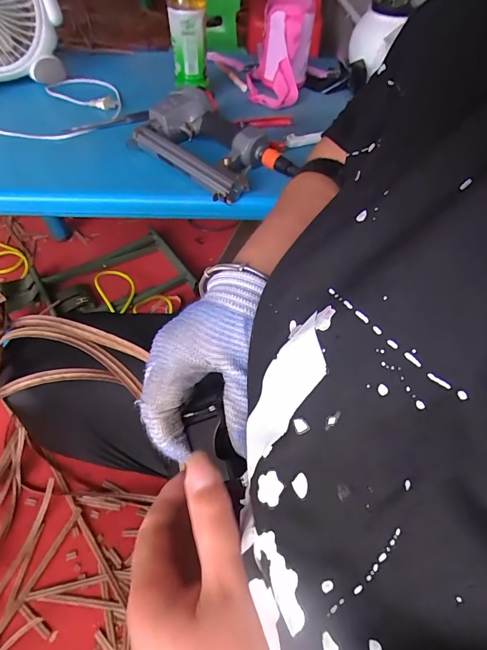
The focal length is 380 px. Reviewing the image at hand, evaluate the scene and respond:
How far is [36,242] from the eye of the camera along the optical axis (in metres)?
1.211

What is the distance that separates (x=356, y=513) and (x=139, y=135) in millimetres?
607

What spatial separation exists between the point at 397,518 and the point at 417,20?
300 mm

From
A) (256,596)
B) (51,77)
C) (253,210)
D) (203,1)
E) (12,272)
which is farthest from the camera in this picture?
(12,272)

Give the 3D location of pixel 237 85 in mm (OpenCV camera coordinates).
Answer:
(-13, -486, 766)

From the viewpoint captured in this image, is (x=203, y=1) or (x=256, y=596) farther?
(x=203, y=1)

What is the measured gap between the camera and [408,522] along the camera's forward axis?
11.8 centimetres

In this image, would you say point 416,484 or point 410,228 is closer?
point 416,484

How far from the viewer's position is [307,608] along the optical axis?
123mm

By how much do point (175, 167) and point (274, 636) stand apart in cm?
56.0

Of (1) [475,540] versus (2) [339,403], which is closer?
(1) [475,540]

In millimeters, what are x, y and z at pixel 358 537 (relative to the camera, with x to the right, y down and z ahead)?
(38, 71, 126)

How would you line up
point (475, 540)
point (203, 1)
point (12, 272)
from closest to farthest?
point (475, 540) → point (203, 1) → point (12, 272)

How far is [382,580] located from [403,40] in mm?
312

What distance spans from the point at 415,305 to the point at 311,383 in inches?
1.91

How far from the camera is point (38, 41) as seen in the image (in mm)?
699

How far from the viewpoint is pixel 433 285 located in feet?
0.440

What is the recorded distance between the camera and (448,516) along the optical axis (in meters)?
0.112

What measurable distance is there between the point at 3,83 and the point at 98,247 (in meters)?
0.530

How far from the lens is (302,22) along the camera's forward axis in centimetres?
68.0

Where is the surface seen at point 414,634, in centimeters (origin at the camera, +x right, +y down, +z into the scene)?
(4.8, 8.6, 10.5)

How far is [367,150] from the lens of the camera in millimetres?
281

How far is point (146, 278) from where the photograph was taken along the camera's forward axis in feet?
3.896
